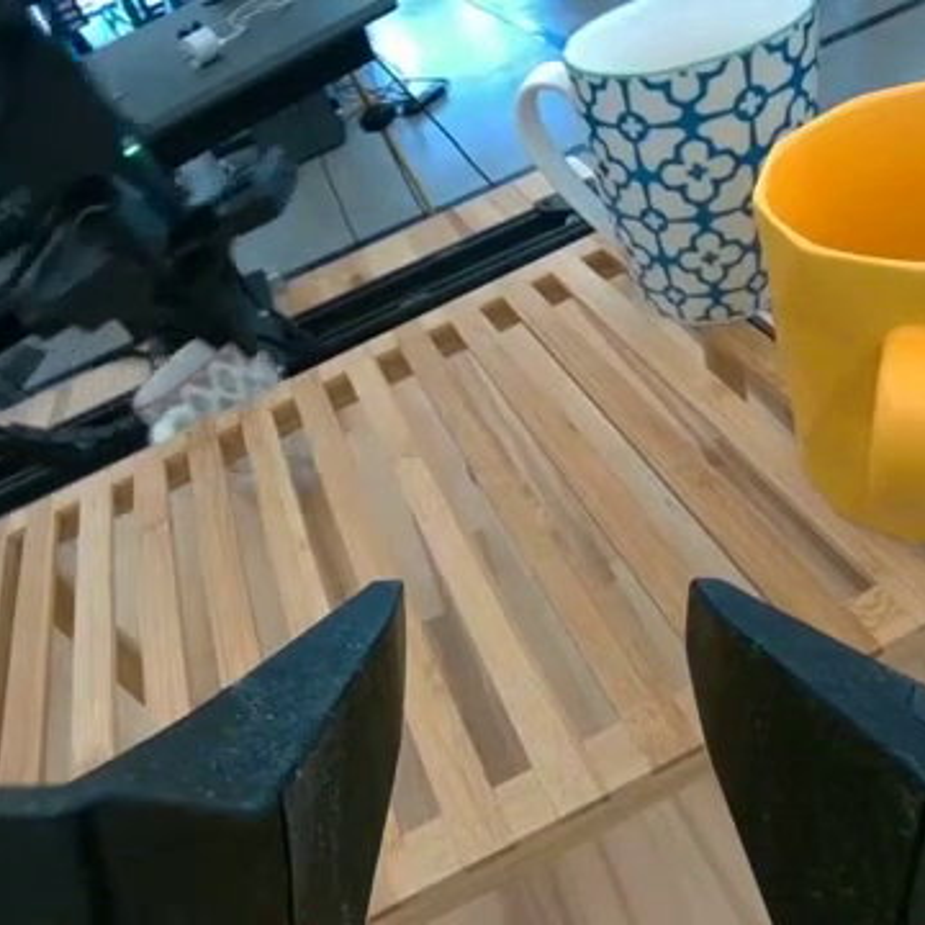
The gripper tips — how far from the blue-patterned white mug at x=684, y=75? approximately 208 millimeters
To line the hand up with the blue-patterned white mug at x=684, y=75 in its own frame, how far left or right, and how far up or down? right by 53 millimeters, up by 79 millimeters
